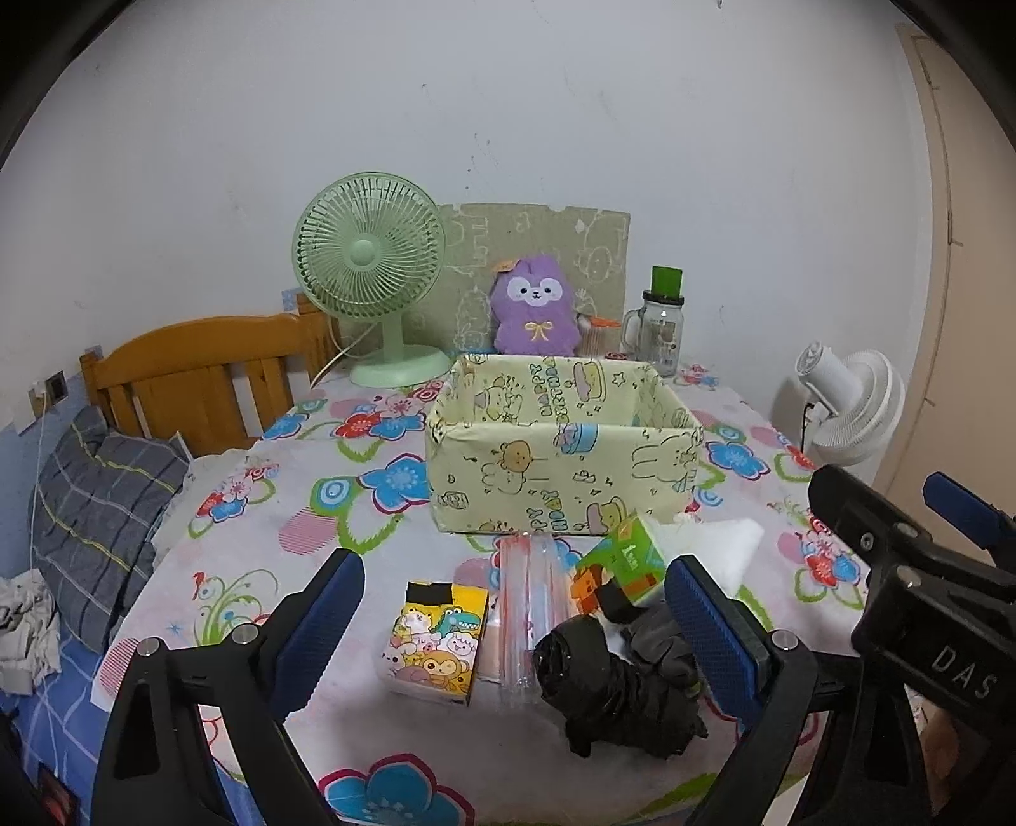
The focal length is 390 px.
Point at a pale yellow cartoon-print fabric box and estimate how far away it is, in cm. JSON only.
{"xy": [562, 445], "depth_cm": 25.5}
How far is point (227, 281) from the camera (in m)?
0.62
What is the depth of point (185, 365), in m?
0.67
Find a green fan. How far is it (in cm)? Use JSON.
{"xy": [368, 242], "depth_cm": 42.5}
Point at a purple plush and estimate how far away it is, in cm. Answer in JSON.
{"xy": [531, 297], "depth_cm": 60.2}
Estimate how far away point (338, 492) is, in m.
0.34
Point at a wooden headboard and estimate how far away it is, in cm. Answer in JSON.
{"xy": [206, 408], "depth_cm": 72.5}
